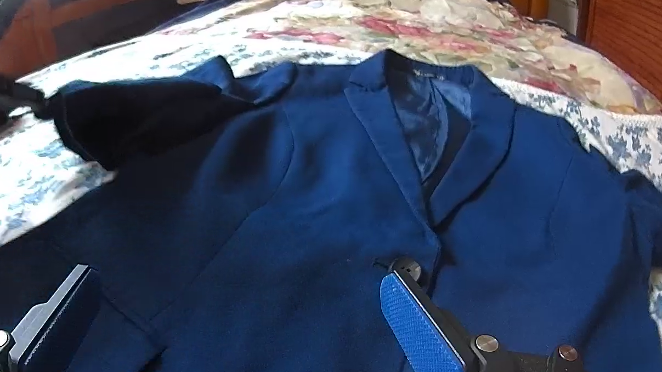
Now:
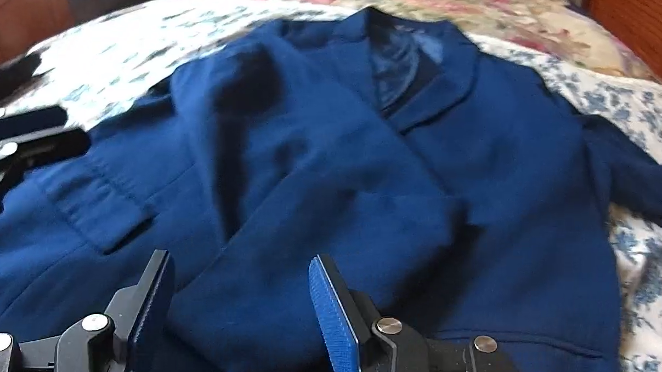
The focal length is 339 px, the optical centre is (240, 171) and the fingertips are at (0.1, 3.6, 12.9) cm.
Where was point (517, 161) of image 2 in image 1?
[569, 238]
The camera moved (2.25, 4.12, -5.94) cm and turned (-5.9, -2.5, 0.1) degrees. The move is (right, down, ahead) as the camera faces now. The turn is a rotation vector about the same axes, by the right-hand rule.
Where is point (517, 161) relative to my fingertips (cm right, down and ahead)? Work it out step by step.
In image 1: (569, 238)
Lens distortion: too large to triangulate
Estimated depth: about 19.9 cm
Right of the camera: about 21.7 cm
Down from the camera: about -0.8 cm
From the fingertips = (right, down, depth) - fingertips = (21.7, -0.8, 19.9) - (0.1, 3.6, 12.9) = (21.6, -4.4, 7.0) cm
If I closed now, would that point be between the fingertips? no
